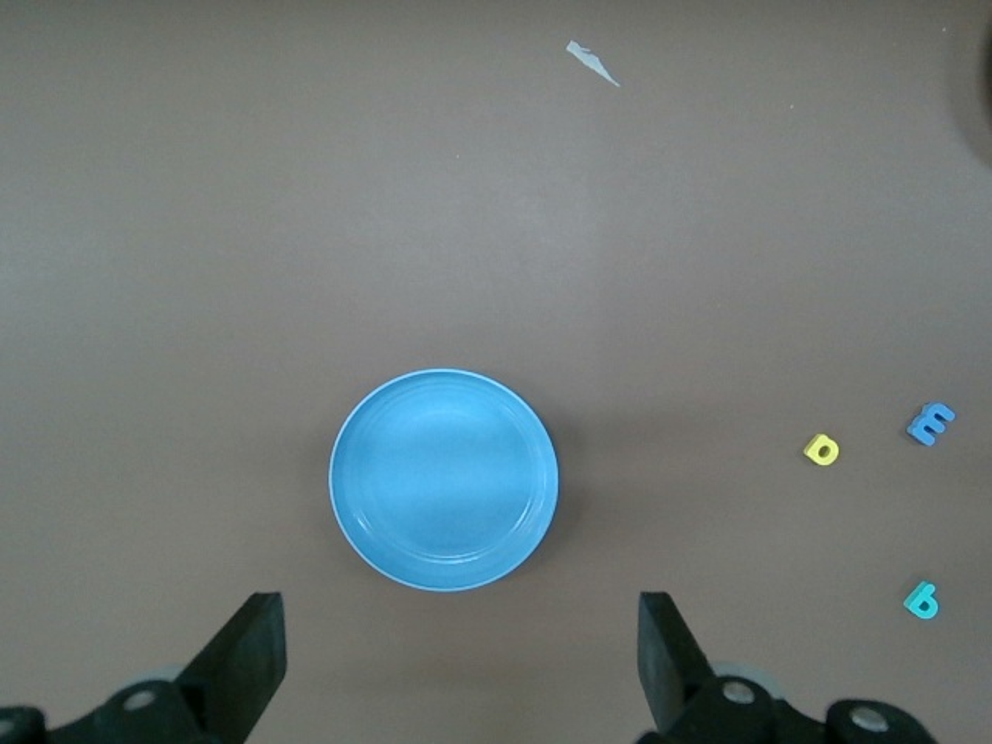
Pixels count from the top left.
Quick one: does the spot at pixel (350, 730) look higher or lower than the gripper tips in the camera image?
In the camera image, the spot at pixel (350, 730) appears lower than the gripper tips.
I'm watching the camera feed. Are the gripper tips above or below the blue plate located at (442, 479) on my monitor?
In the picture, the gripper tips are below the blue plate located at (442, 479).
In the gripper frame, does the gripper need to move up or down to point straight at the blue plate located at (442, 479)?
For pointing at the blue plate located at (442, 479), the required vertical shift in the end effector's frame is down.
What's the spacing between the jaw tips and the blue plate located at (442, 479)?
Right now, the blue plate is 0.378 m from the gripper tips.
